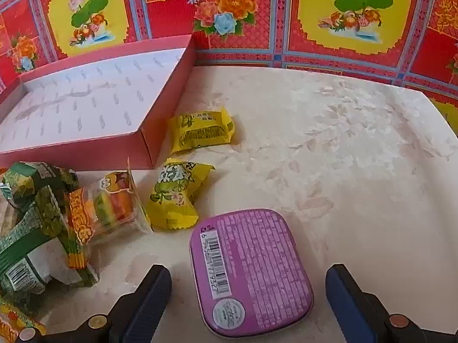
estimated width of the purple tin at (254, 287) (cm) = 4.6
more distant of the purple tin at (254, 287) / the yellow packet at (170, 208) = yellow packet
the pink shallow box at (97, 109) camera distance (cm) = 21.0
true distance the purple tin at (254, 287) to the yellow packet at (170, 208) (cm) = 6.0
